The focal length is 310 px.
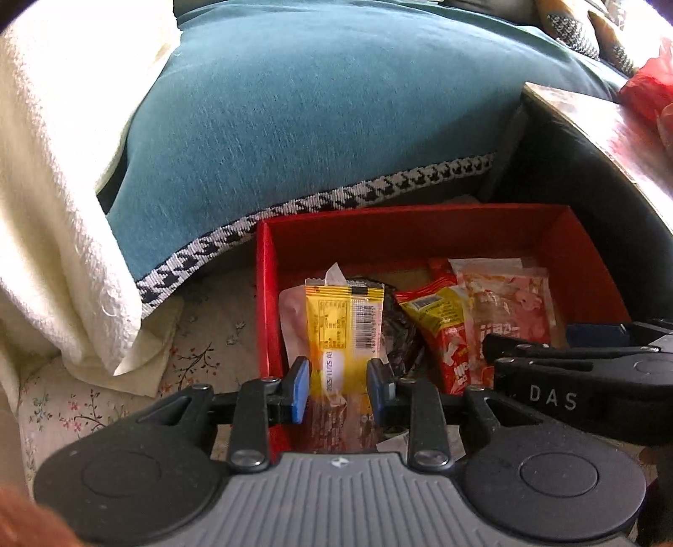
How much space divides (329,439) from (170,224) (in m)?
0.16

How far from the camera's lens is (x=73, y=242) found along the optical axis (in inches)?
4.63

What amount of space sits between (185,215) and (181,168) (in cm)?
3.0

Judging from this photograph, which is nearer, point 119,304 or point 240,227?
point 119,304

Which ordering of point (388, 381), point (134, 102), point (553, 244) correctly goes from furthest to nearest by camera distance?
1. point (553, 244)
2. point (134, 102)
3. point (388, 381)

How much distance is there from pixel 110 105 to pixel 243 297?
192mm

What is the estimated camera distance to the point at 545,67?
10.25 inches

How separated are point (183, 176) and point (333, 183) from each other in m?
0.10

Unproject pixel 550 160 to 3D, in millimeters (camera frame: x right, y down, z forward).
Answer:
(214, -134, 243)

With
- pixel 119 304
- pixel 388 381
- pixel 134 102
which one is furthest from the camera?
pixel 134 102

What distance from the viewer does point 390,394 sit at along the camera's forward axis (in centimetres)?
10.6

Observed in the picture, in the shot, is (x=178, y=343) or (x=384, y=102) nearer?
(x=384, y=102)

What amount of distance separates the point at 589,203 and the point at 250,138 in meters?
0.30

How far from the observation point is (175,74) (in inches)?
7.10

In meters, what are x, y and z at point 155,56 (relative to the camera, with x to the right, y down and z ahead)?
(-0.179, -0.231, 0.201)

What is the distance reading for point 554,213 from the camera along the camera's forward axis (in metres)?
0.24

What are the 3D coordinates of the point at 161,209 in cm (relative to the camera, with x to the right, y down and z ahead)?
(-10.8, -5.1, 16.4)

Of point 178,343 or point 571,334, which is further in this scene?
point 178,343

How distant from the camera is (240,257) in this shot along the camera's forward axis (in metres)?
0.25

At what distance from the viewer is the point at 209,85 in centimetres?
16.2

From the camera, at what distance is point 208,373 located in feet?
0.73

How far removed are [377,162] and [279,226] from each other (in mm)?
86

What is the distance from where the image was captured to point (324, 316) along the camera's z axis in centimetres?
16.6
